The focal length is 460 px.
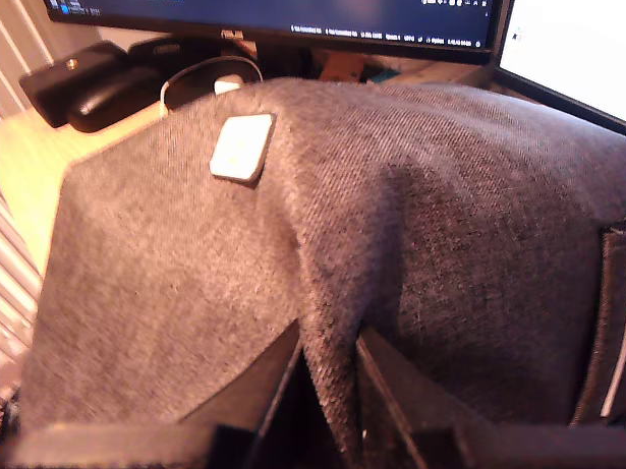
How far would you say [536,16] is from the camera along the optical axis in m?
0.44

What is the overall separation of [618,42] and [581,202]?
306mm

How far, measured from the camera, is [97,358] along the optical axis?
206 mm

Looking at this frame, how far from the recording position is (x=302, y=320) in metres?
0.13

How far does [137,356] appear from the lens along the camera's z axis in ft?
0.64

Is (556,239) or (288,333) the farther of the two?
(556,239)

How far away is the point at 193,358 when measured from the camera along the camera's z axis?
17.5 centimetres

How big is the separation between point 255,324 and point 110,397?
84mm

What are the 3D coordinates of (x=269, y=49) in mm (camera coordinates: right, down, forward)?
(-64, -273, 683)

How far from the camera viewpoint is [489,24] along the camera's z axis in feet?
1.58

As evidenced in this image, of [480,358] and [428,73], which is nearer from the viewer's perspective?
[480,358]

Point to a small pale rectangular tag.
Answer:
(241, 147)

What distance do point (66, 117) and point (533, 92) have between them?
25.64 inches

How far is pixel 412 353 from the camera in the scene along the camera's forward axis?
14.2 cm

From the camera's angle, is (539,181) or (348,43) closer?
(539,181)

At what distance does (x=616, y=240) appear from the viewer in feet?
0.58

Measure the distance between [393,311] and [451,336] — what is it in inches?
0.91

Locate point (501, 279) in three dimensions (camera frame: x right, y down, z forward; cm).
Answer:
(6.5, 1.5, 15.7)
